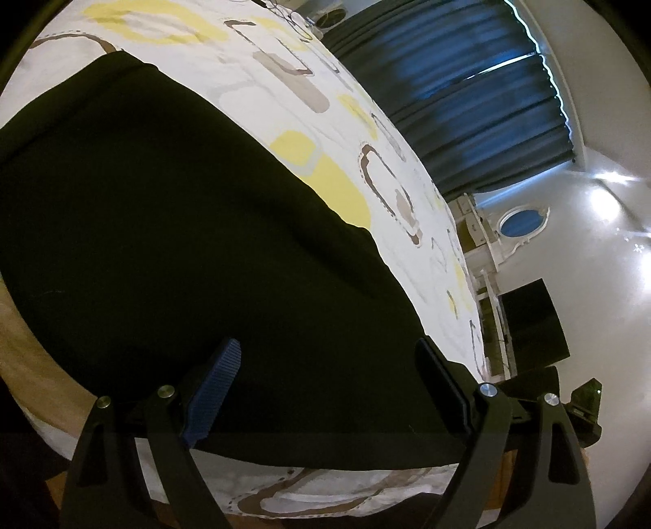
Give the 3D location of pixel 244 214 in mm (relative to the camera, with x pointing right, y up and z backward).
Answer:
(-56, 39, -160)

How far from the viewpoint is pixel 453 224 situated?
1590 millimetres

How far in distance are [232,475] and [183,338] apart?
0.089 meters

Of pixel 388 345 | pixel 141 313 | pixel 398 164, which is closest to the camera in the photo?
pixel 141 313

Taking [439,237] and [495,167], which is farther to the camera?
[495,167]

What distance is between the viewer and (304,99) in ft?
1.252

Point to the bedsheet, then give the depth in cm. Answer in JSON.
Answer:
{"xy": [326, 122], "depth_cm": 40.8}

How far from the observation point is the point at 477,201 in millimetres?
2910

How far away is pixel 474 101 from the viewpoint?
2064 millimetres

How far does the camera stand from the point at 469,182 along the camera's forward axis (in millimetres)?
2856

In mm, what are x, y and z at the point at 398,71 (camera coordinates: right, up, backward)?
(812, 2266, -2054)

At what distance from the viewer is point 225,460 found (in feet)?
0.343

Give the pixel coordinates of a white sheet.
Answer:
[284, 53]

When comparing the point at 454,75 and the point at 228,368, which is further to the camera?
the point at 454,75

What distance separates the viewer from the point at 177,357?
98mm

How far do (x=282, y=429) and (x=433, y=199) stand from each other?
1.292 metres

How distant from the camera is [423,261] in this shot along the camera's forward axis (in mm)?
529

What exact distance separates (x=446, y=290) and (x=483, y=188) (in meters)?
3.165

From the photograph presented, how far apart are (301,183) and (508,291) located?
2701 mm

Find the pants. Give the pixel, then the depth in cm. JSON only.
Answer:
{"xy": [163, 244], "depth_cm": 11.1}
